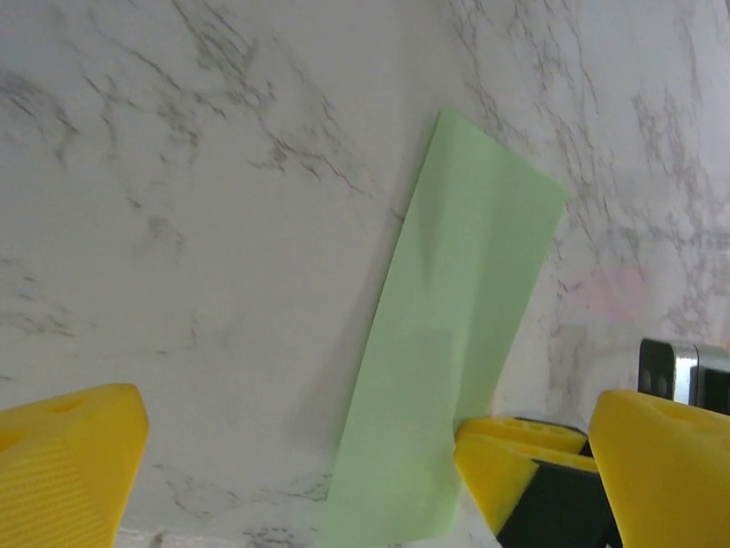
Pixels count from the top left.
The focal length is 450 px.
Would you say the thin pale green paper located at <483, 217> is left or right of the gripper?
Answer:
Right!
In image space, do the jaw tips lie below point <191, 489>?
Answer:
No.
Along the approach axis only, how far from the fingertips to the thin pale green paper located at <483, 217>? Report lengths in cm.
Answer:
Around 14.4cm to go.
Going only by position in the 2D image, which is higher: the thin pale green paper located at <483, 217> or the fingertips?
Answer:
The thin pale green paper located at <483, 217> is higher in the 2D image.
